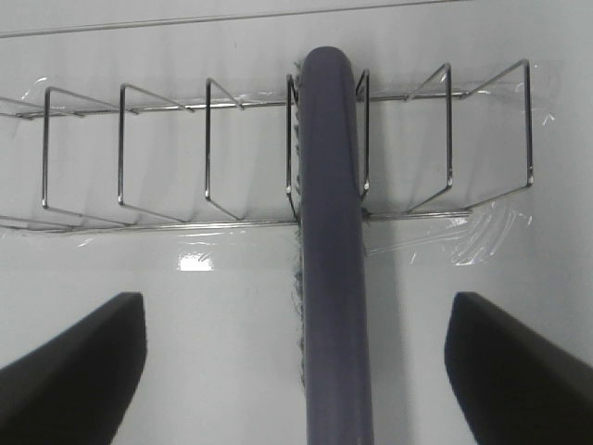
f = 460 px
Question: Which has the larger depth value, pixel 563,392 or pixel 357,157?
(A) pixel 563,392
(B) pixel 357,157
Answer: B

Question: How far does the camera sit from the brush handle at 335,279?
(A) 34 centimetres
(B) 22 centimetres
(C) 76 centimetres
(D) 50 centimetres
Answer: B

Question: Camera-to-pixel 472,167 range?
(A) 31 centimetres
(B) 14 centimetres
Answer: A

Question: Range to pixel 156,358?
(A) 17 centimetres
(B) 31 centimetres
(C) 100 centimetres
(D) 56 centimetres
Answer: B

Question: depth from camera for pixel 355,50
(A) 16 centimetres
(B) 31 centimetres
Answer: B

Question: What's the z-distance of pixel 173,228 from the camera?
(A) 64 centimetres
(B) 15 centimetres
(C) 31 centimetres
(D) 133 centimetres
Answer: C

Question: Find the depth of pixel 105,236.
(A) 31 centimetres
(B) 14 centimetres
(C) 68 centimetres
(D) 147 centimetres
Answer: A

